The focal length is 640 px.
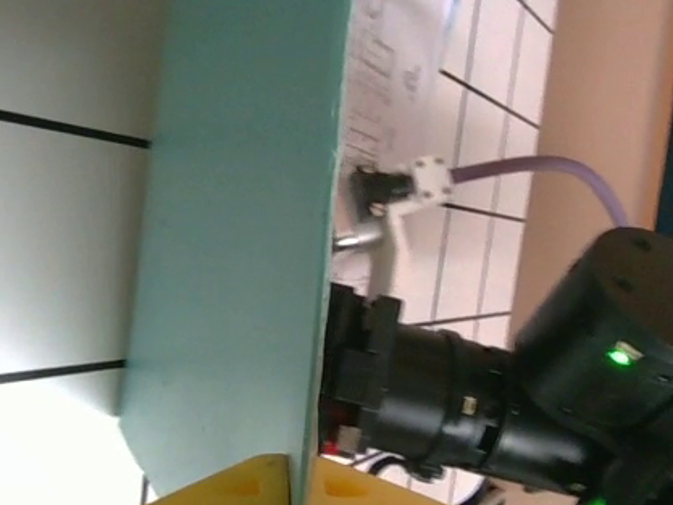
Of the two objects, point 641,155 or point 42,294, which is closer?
point 42,294

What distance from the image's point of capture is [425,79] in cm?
48.1

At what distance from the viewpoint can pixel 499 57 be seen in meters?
0.590

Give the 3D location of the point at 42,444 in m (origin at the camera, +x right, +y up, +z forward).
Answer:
(-0.121, -0.080, 0.253)

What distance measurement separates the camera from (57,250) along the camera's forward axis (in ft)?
0.805

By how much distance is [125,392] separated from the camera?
276mm

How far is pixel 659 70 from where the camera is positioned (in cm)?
71.8

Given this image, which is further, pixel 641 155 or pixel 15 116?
pixel 641 155

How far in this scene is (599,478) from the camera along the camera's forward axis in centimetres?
26.3

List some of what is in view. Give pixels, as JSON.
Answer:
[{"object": "cover", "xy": [249, 173]}]

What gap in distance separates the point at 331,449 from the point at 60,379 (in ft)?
0.378

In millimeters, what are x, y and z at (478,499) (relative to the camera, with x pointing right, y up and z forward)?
(156, -273, 720)

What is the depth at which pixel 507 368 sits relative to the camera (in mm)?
274

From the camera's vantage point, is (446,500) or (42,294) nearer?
(42,294)

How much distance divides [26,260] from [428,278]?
0.357 metres

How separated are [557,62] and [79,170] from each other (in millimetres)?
660

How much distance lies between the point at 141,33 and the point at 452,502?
0.559m

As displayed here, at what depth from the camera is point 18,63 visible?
0.729ft
